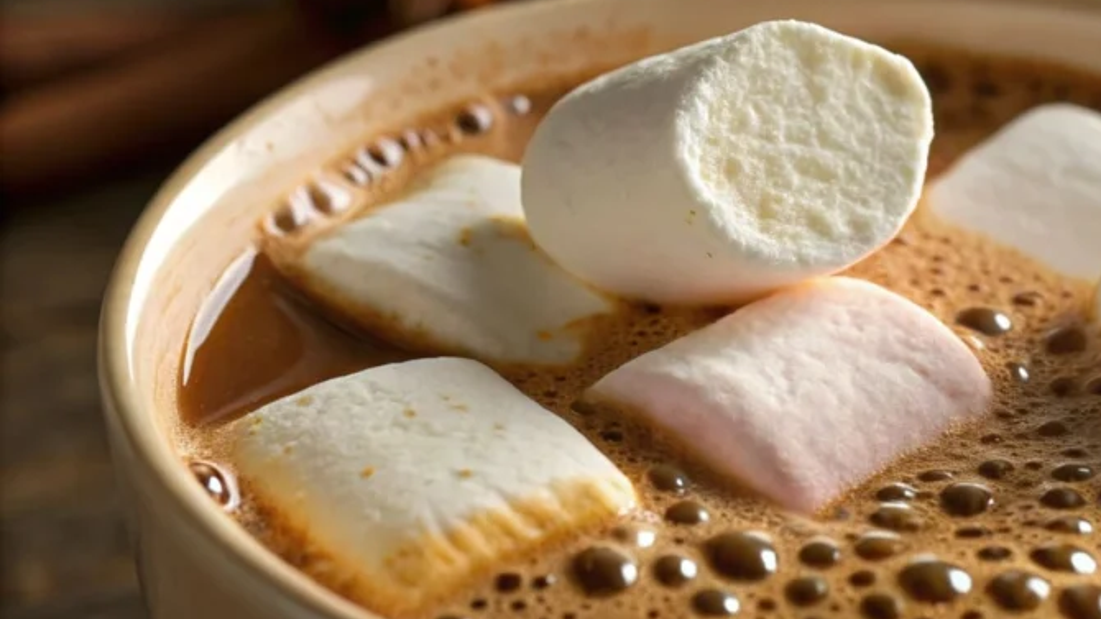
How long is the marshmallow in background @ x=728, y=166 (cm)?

2.6 centimetres

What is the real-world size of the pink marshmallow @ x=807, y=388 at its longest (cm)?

2.4 centimetres

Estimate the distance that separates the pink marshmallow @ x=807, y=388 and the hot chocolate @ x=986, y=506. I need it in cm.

1.3 centimetres

